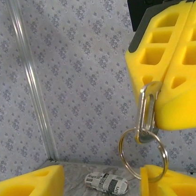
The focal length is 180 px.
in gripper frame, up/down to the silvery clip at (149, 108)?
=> Up: 4.1 cm
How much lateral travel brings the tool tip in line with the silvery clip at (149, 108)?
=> Right: 1.7 cm
